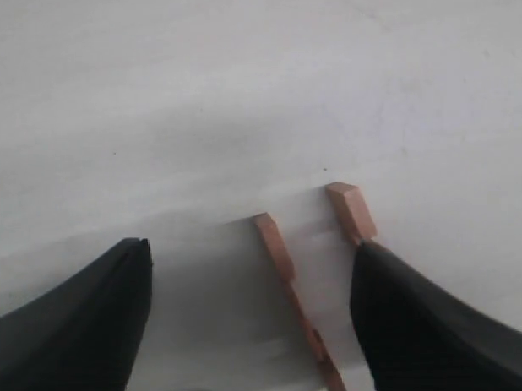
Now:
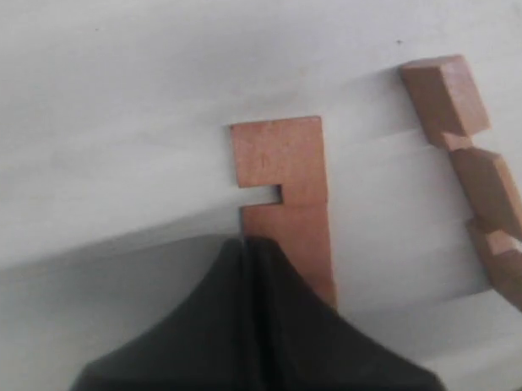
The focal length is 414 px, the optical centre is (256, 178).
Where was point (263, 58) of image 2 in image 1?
[232, 175]
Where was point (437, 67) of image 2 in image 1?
[342, 193]
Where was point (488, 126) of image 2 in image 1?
[376, 234]
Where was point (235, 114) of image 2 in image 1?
[209, 212]
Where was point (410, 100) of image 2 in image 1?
[333, 209]
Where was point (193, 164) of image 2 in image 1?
[176, 247]
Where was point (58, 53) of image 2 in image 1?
[85, 164]
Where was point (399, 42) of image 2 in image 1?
[325, 169]
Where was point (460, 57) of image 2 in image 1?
[356, 188]
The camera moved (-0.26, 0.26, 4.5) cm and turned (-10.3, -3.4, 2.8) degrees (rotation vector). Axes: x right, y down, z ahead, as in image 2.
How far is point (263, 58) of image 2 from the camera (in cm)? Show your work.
In image 1: (232, 175)
Lens distortion: small
Without the rotation = (232, 175) rotated by (10.3, 3.4, -2.8) degrees = (254, 100)
Disparity in y = 100 - 58 = 42 px
Pixels from centre = 100 - 178 = -78 px
Depth = (focal length * move down - pixels from centre * move ahead) / disparity = (414 * 0.26 - (-78) * 4.5) / 42 = (107.64 - (-351)) / 42 = 458.64 / 42 = 10.9 cm
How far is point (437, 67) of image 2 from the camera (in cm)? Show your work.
In image 1: (342, 193)
Lens distortion: small
Without the rotation = (342, 193) rotated by (10.3, 3.4, -2.8) degrees = (368, 113)
Disparity in x = 368 - 437 = -69 px
Pixels from centre = 368 - 256 = 112 px
Depth = (focal length * move right - pixels from centre * move ahead) / disparity = (414 * (-0.26) - 112 * 4.5) / (-69) = (-107.64 - 504) / (-69) = -611.64 / (-69) = 8.9 cm
